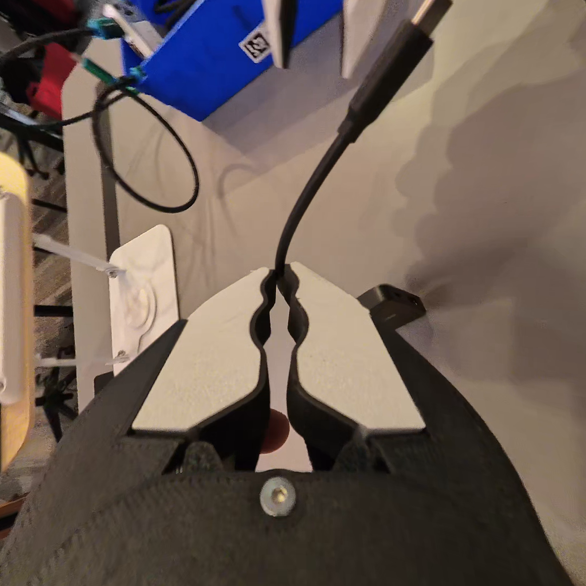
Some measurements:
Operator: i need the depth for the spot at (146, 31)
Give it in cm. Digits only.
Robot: 33.5
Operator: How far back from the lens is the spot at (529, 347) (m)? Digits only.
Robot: 0.207
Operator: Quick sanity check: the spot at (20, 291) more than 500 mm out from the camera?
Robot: No
